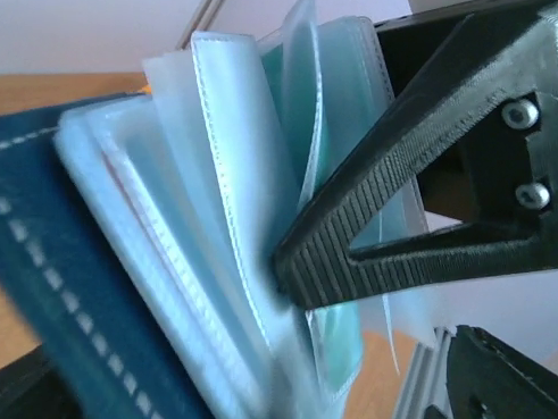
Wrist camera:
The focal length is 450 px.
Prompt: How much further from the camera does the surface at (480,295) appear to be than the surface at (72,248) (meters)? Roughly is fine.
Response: ~0.73 m

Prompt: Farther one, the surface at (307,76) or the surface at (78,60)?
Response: the surface at (78,60)

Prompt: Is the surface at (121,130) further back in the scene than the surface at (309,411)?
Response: no

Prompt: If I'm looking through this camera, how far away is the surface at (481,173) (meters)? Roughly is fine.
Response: ~0.11 m

